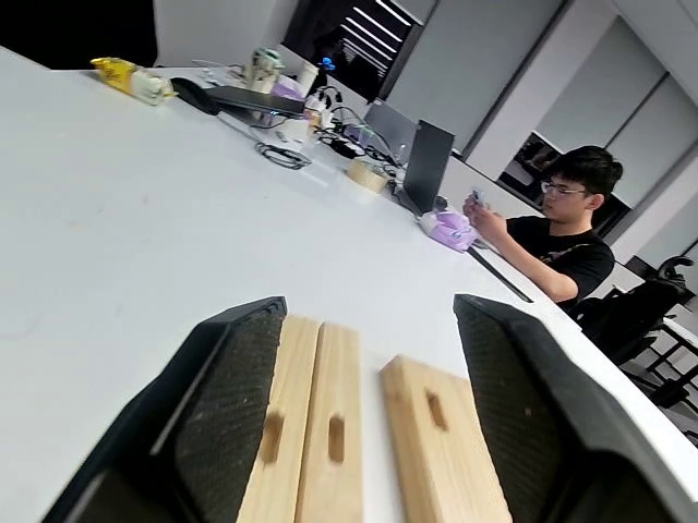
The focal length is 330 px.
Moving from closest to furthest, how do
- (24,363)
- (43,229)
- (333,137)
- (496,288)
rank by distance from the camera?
1. (24,363)
2. (43,229)
3. (496,288)
4. (333,137)

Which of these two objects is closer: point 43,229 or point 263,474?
point 263,474

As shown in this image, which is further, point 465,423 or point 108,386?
point 465,423

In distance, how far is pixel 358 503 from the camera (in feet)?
0.553

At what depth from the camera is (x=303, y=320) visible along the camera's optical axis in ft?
0.867

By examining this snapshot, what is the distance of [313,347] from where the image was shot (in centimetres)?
24.5

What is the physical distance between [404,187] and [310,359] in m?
1.043

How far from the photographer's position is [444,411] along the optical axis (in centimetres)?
25.5

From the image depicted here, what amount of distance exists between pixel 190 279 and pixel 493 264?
852 millimetres

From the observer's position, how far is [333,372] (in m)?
0.236

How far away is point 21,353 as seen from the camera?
0.509 feet

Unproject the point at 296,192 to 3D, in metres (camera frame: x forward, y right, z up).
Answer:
(0.564, -0.111, 0.155)

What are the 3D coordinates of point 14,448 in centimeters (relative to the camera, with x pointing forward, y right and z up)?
(12.7, -13.6, -6.5)

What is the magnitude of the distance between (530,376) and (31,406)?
19.4 cm

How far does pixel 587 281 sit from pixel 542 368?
3.945ft

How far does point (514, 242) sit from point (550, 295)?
0.650ft

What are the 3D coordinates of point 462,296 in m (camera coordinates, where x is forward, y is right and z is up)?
(0.097, 0.030, -0.004)

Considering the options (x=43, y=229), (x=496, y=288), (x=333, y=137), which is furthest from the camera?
(x=333, y=137)

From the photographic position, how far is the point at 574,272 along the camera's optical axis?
3.483ft

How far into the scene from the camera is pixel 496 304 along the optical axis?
3.40 inches

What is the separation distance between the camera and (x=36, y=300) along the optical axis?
0.180m

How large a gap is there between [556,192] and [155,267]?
1.196 m

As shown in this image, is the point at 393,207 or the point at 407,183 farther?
the point at 407,183
